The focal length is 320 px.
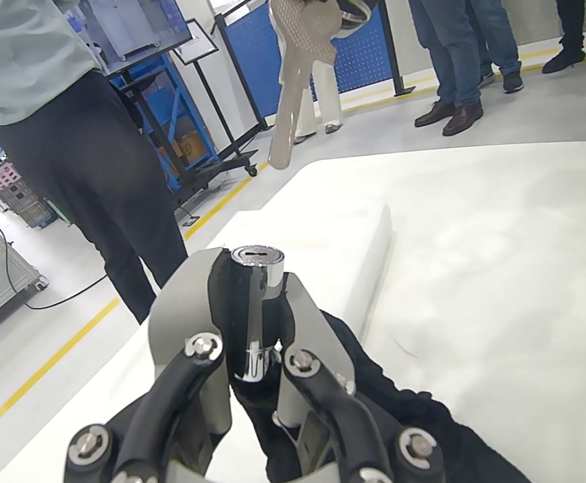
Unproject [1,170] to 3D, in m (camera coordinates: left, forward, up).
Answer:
(3.871, 3.833, 0.990)

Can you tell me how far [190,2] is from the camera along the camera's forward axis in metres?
3.047

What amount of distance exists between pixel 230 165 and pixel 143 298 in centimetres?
179.5

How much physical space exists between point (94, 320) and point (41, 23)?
1515 millimetres

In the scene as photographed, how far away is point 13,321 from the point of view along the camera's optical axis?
6.888 feet

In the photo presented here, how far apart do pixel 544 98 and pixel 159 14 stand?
8.021ft

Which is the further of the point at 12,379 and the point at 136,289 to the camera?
the point at 12,379

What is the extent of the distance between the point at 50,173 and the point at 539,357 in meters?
0.945

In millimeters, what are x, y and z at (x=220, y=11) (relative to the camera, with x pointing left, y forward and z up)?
(728, 3311, 2301)

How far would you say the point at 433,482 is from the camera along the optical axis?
2.49 inches

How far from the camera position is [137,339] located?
13.94 inches

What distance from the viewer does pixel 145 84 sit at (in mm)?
2271

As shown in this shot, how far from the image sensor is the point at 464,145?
1786 millimetres

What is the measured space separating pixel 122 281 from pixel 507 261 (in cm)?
107.4

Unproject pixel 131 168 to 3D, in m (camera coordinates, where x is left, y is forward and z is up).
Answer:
(0.413, 0.798, 0.190)

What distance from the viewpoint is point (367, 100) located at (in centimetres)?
309.5

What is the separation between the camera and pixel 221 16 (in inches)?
126.39

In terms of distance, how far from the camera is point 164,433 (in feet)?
0.196

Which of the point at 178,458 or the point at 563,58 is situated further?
the point at 563,58

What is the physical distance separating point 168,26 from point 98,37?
56.6 centimetres

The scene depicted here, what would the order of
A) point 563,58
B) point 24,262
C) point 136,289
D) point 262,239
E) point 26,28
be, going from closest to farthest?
point 262,239 → point 26,28 → point 136,289 → point 563,58 → point 24,262

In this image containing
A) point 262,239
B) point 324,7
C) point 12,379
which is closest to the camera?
point 324,7

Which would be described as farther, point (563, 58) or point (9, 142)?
point (563, 58)
